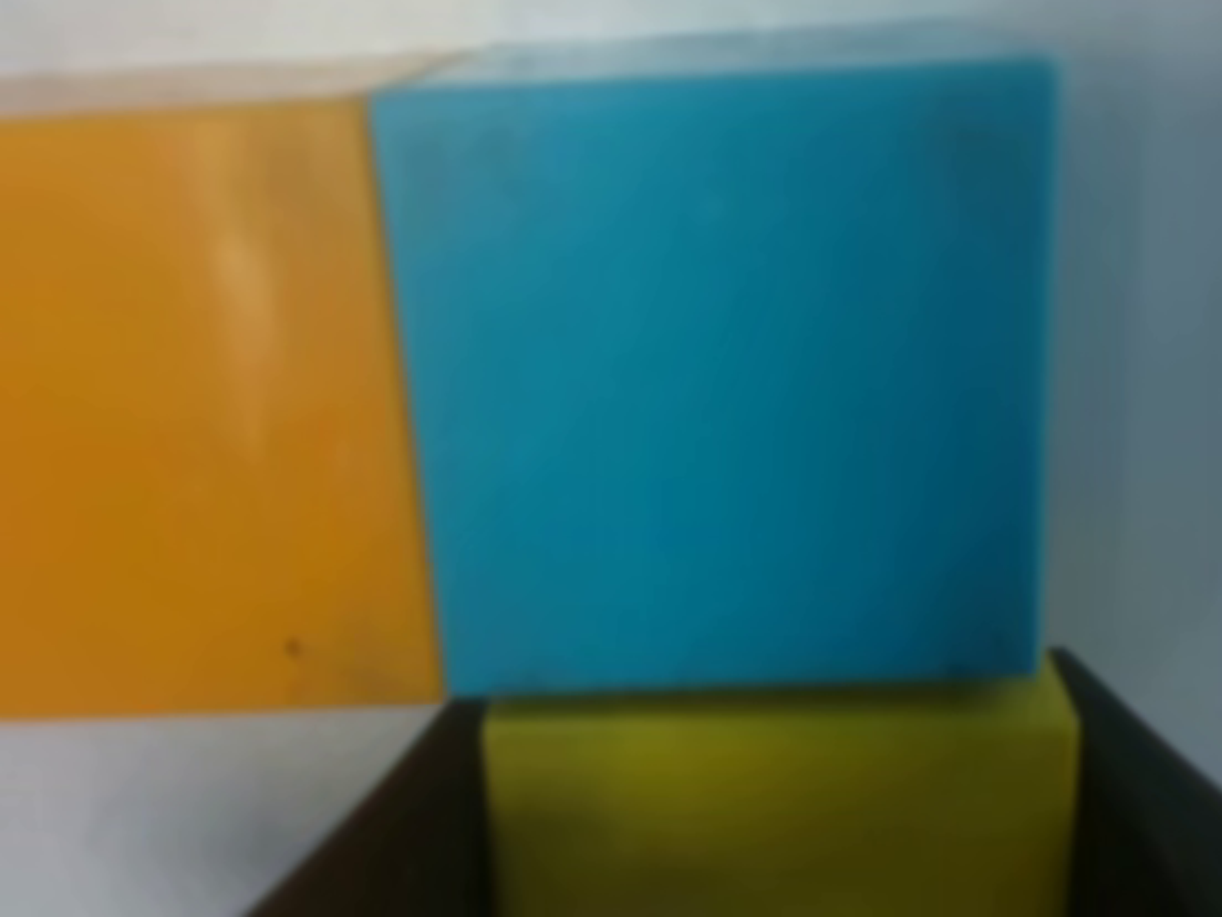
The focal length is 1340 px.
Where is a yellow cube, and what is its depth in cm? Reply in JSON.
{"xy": [773, 805], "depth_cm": 10.2}
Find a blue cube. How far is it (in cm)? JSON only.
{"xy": [720, 364], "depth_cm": 8.7}
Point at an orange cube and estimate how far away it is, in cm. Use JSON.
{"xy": [211, 410], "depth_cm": 9.4}
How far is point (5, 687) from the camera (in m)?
0.10
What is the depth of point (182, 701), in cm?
10.1
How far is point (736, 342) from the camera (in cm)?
8.6
